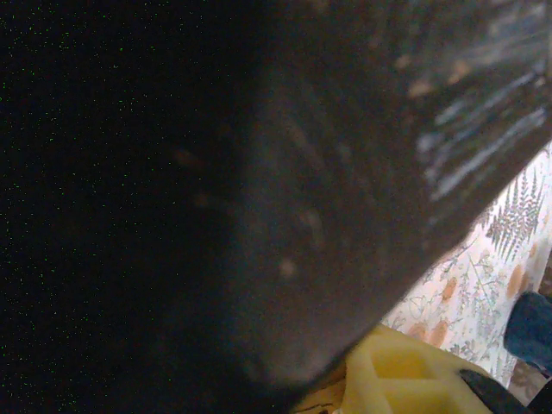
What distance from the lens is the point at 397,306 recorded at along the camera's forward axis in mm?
207

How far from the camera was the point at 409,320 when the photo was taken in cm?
22.2

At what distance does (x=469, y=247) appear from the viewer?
0.860 ft

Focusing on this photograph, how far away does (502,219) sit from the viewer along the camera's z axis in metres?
0.300

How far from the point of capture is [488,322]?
342mm

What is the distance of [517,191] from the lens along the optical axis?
31.0cm

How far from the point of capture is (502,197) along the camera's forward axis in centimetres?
28.8

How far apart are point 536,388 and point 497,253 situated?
32.7 cm

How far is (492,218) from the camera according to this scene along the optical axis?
0.928ft

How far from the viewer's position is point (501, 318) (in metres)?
0.370

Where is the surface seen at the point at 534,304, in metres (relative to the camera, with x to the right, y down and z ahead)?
(0.296, 0.112, 0.385)

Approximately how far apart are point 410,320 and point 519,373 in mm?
426

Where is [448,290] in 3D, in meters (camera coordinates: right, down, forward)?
(0.129, 0.063, 0.254)

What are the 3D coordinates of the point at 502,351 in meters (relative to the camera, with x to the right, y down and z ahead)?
(0.272, 0.175, 0.405)

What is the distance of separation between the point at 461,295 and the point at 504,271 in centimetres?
10.2

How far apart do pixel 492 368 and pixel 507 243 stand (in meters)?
0.174
